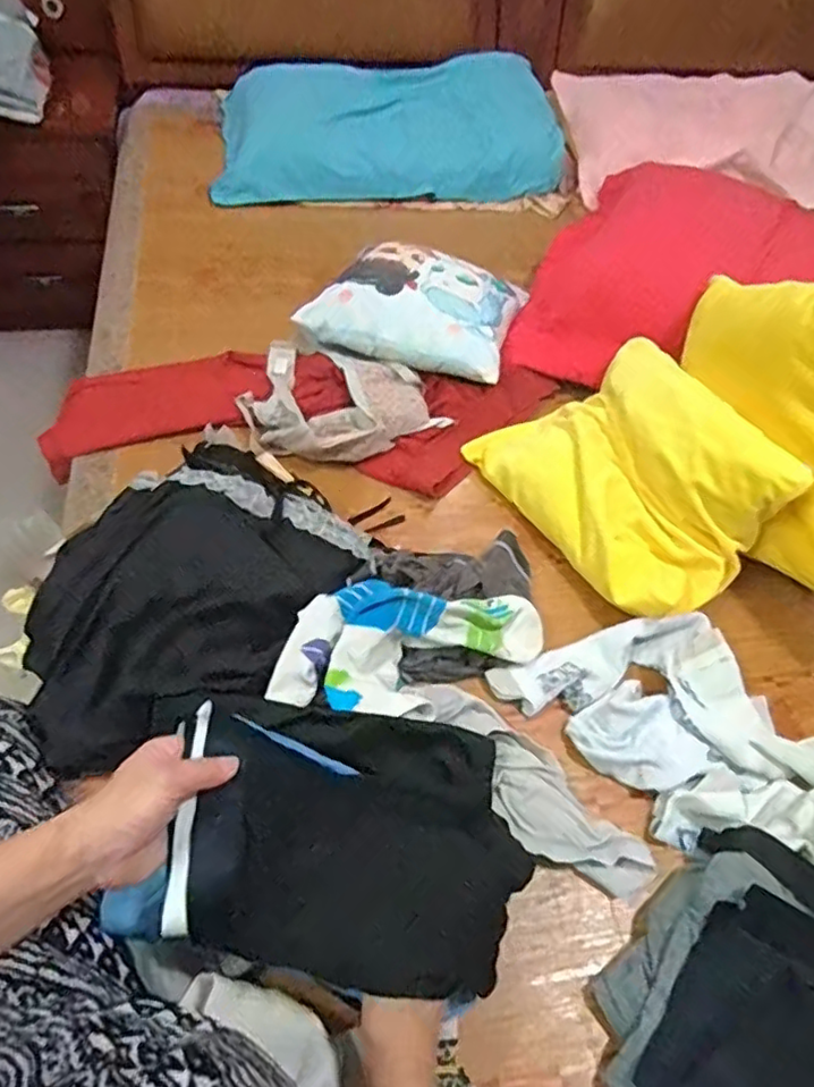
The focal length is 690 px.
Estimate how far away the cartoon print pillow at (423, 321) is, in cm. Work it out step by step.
Endpoints: (291, 317), (500, 372)
True size ≈ 33.4 cm
Apparent size = sqrt((500 - 291)^2 + (372 - 317)^2) = 216 px
Depth = focal length * true size / apparent size = 690 * 33.4 / 216 = 106.7 cm
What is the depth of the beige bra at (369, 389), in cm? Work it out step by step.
Endpoints: (245, 393), (445, 427)
True size ≈ 28.4 cm
Apparent size = sqrt((445 - 245)^2 + (427 - 393)^2) = 203 px
Depth = focal length * true size / apparent size = 690 * 28.4 / 203 = 96.5 cm
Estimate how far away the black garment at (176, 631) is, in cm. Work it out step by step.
Endpoints: (311, 487), (44, 754)
True size ≈ 38.6 cm
Apparent size = sqrt((311 - 44)^2 + (754 - 487)^2) = 378 px
Depth = focal length * true size / apparent size = 690 * 38.6 / 378 = 70.5 cm
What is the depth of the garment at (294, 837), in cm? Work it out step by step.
Endpoints: (105, 893), (493, 989)
True size ≈ 31.8 cm
Apparent size = sqrt((493 - 105)^2 + (989 - 893)^2) = 400 px
Depth = focal length * true size / apparent size = 690 * 31.8 / 400 = 54.9 cm
